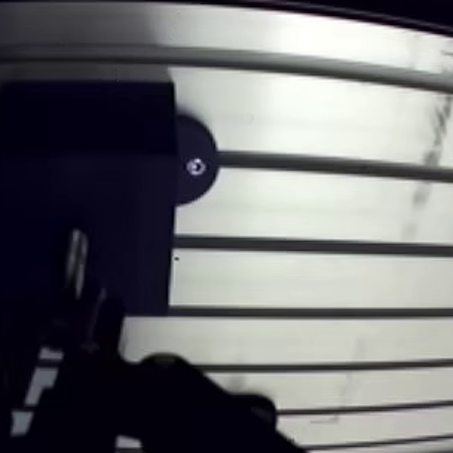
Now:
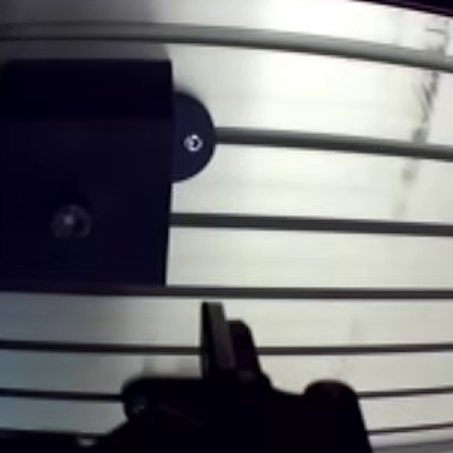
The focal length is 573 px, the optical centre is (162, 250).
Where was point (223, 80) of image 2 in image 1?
[229, 104]
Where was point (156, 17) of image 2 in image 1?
[162, 39]
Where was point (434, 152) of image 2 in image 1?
[445, 175]
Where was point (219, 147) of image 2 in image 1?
[223, 171]
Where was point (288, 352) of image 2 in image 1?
[293, 369]
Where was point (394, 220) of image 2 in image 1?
[402, 241]
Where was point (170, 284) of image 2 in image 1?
[173, 305]
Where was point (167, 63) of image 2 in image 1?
[169, 85]
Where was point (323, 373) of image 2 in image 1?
[327, 389]
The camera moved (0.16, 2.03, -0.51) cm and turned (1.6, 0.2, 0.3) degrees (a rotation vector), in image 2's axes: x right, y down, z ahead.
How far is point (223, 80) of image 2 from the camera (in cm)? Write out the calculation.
In image 1: (229, 104)
Lens distortion: too large to triangulate
Depth by eye ~ 25.5 cm
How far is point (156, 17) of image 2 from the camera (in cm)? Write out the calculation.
In image 1: (162, 39)
Lens distortion: too large to triangulate
Depth by eye ~ 23.7 cm
